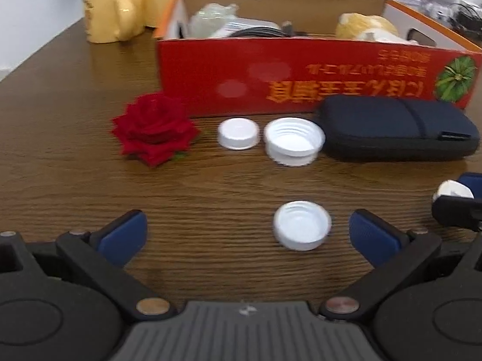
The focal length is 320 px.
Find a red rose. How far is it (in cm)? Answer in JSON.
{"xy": [154, 129], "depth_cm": 20.9}
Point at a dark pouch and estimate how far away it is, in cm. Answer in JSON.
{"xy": [397, 127], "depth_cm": 21.9}
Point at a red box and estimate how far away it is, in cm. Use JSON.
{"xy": [319, 75], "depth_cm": 25.7}
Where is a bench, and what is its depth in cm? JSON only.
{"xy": [34, 171], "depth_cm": 20.7}
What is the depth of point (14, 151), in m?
0.224
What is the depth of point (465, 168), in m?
0.226
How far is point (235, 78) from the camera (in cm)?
25.0
